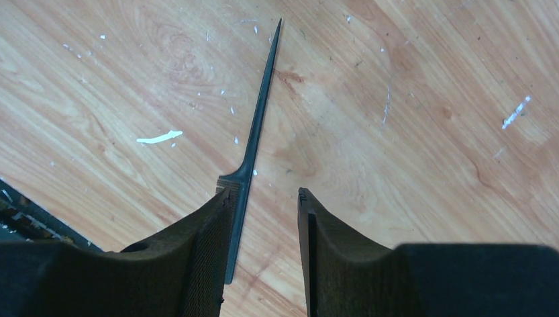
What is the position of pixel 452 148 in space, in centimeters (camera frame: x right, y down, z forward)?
(12.5, -0.7, 20.7)

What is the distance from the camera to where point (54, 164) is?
0.699 feet

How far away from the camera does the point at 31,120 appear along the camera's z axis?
203 mm

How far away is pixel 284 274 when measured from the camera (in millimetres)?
241

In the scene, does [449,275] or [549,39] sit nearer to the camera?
[449,275]

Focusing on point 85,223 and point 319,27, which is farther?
point 85,223

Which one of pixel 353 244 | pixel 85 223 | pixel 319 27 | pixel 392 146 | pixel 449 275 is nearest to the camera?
pixel 449 275

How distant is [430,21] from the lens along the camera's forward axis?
182mm

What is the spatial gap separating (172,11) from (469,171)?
9.23 inches

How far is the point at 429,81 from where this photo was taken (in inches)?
7.59

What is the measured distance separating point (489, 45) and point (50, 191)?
0.330 m

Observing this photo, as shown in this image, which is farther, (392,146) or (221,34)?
(392,146)

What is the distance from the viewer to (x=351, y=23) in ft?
0.598

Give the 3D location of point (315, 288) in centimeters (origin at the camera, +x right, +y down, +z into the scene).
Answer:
(1.0, 3.7, 8.1)

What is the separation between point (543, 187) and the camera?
216mm

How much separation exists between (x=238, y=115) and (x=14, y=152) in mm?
170

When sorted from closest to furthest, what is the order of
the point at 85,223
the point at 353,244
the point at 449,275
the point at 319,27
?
the point at 449,275
the point at 353,244
the point at 319,27
the point at 85,223

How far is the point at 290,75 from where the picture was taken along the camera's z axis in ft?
0.631

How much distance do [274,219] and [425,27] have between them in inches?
6.64

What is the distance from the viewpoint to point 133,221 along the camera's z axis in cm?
22.7

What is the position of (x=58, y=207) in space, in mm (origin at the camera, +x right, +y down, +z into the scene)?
(-174, 39, 224)
